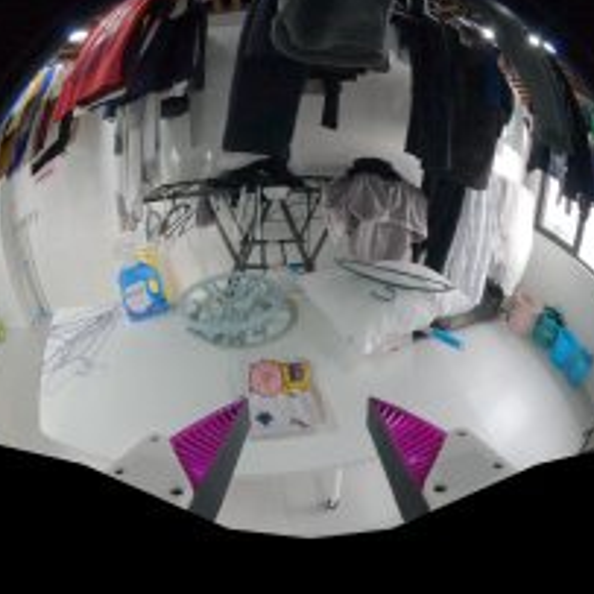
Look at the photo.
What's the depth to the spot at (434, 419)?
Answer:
Its depth is about 128.3 centimeters.
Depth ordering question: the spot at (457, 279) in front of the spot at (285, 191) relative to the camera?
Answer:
nope
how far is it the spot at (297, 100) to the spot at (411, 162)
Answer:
Best guess: 171.0 centimeters.
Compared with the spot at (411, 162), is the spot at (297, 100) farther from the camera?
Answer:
nope
